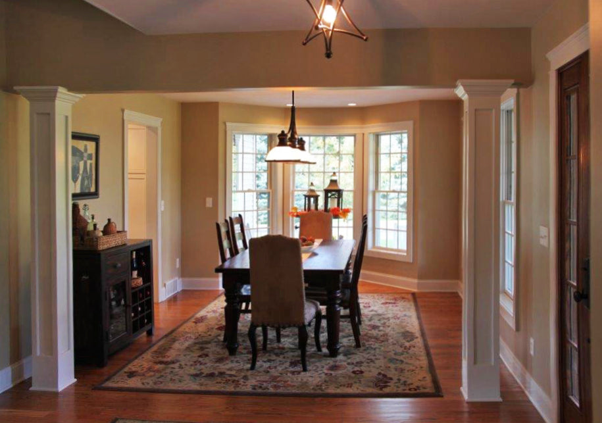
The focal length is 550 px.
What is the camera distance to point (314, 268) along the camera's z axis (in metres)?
4.38

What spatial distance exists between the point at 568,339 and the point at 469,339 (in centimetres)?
74

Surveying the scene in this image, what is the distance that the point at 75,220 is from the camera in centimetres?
437

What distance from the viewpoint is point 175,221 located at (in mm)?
7254

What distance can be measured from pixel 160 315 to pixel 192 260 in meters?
1.46

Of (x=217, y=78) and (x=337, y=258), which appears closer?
(x=217, y=78)

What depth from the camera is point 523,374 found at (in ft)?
12.8

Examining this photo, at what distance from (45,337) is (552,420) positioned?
10.9ft

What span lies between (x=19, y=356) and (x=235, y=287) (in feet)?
5.46

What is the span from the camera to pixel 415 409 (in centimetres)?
354

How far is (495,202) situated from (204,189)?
4.54m

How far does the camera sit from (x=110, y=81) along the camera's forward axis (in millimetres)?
3867

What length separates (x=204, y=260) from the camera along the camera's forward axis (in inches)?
291

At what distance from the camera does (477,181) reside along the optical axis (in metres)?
3.63

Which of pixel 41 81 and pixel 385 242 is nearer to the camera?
pixel 41 81

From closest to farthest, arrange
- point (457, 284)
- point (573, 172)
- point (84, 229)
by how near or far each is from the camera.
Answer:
point (573, 172)
point (84, 229)
point (457, 284)

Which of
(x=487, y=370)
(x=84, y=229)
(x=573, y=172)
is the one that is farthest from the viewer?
(x=84, y=229)

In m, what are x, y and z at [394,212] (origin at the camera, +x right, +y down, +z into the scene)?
(1.32, 0.01, 7.80)

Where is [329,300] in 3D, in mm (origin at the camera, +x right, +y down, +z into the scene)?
(230, 721, 4500)

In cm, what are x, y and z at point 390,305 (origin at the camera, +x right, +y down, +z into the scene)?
(105, 110, 647)

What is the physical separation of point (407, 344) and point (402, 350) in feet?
0.70

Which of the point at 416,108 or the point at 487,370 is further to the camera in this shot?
the point at 416,108

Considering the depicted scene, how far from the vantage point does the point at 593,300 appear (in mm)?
1224
